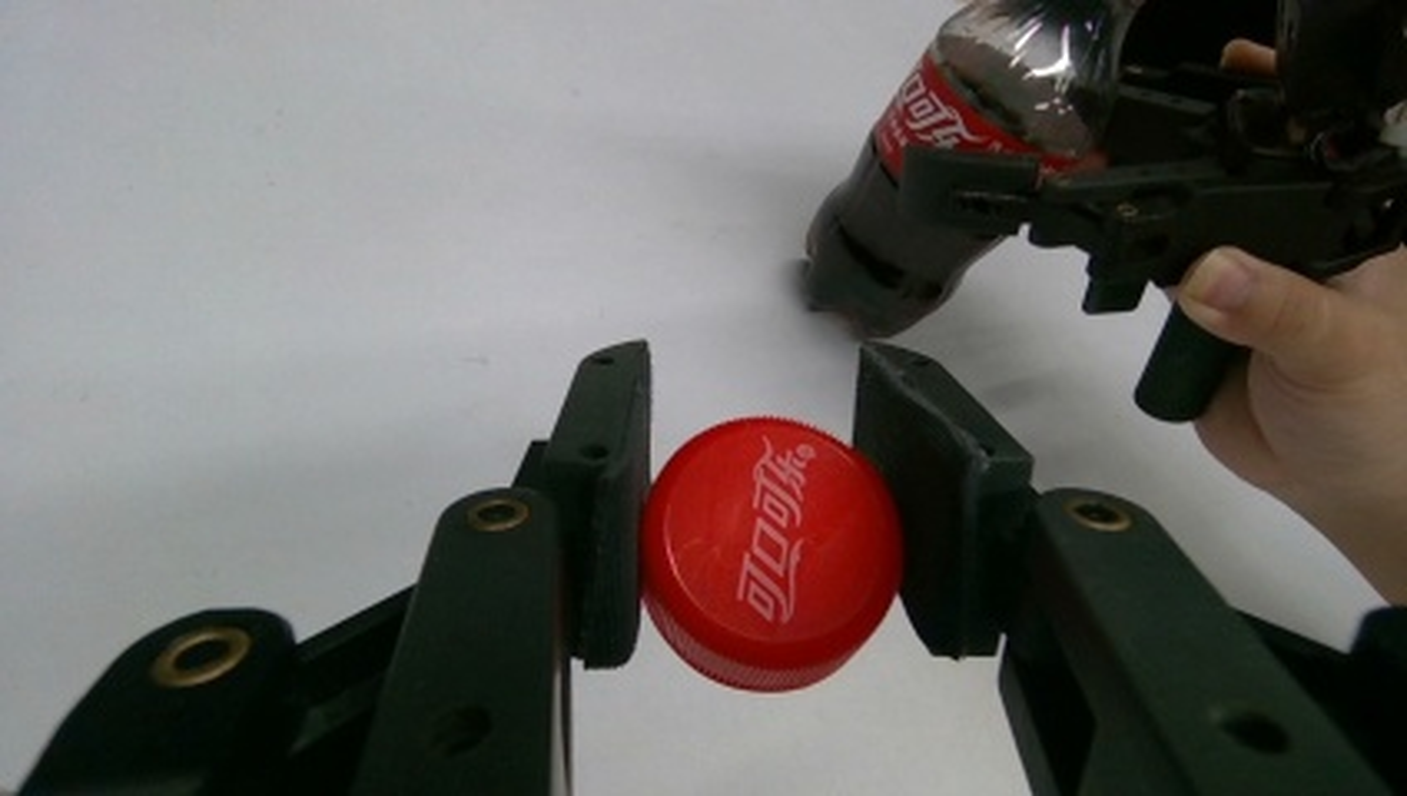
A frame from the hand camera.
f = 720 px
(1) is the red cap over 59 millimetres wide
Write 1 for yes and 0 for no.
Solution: 0
